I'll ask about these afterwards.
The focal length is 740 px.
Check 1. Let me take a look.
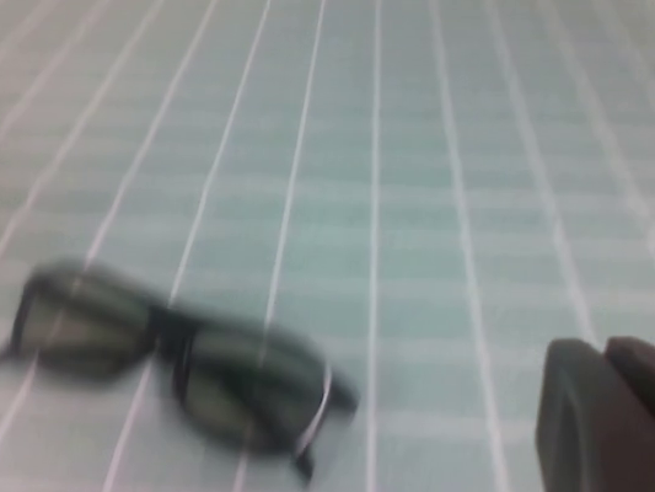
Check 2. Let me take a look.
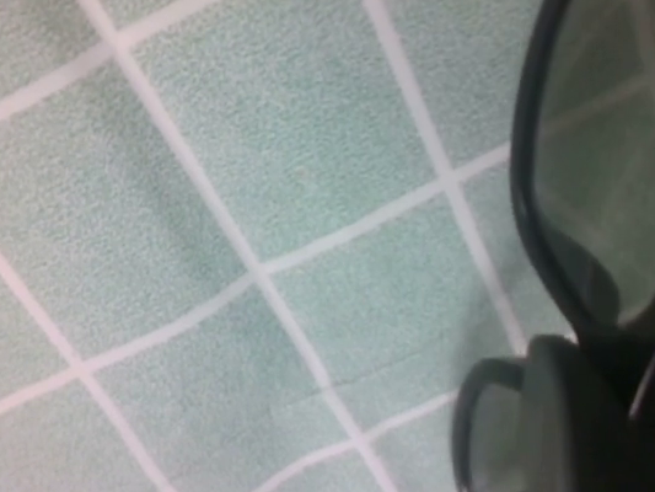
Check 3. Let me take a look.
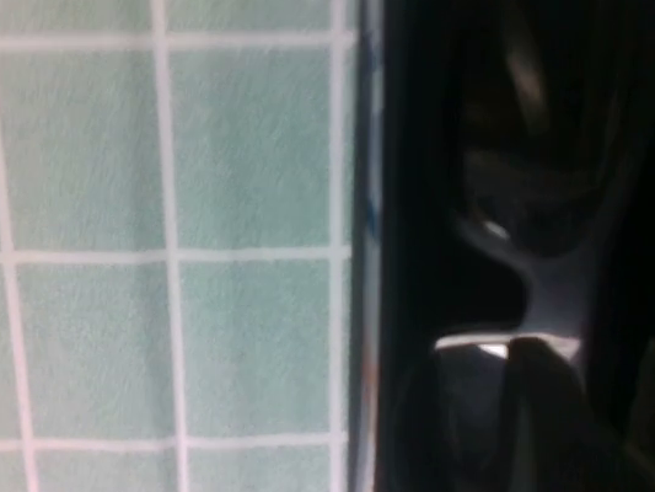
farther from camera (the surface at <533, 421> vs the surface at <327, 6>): The surface at <327, 6>
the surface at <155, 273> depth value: 17.9 centimeters
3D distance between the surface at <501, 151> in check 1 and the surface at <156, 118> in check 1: 22.3 centimeters
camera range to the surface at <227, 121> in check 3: 17.1 centimeters
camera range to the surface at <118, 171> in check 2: 12.7 centimeters
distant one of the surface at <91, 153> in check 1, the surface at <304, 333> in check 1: The surface at <91, 153> in check 1
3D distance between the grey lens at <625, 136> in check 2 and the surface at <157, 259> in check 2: 8.9 centimeters
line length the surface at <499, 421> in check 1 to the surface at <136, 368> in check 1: 15.2 centimeters
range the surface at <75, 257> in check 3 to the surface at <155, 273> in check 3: 1.9 centimeters
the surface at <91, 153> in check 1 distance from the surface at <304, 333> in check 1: 20.3 centimeters
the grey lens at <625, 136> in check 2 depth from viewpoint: 13.8 centimeters
